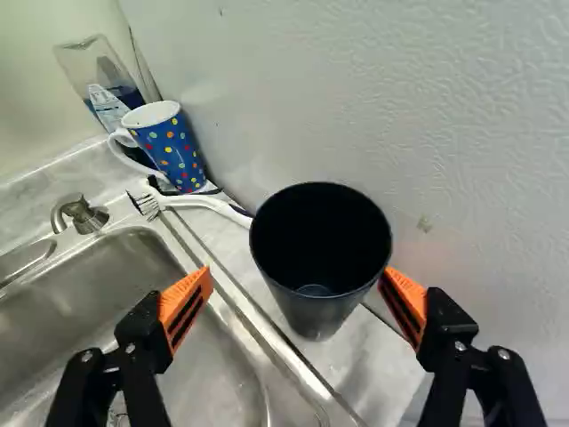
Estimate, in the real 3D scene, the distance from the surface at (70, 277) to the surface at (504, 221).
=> 0.551 metres
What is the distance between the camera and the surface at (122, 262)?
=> 0.393 metres
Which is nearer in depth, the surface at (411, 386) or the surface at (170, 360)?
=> The surface at (170, 360)
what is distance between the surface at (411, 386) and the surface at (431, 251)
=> 0.160 metres
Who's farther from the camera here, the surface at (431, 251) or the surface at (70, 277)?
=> The surface at (70, 277)
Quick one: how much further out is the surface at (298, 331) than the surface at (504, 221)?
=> 0.122 metres
